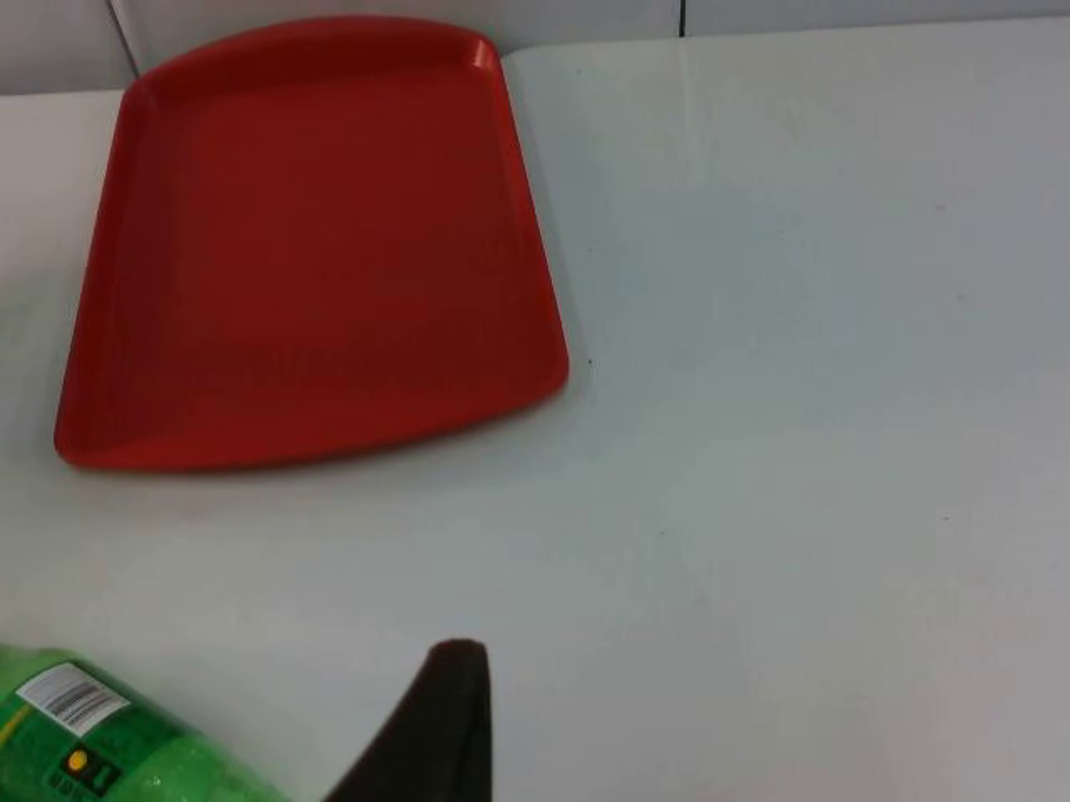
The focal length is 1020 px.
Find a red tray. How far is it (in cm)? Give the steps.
Pixel: (318, 279)
Endpoints: (86, 275), (530, 203)
Apparent span = sqrt((530 - 86)^2 + (275 - 203)^2) = 450 px
Real span ≈ 25.5 cm
Depth = focal length * real span / apparent span = 1020 * 25.5 / 450 = 57.8 cm
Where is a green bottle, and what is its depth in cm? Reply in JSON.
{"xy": [84, 739], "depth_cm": 35.4}
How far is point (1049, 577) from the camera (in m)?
0.431
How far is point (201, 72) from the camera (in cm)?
69.8
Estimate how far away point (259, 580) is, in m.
0.456
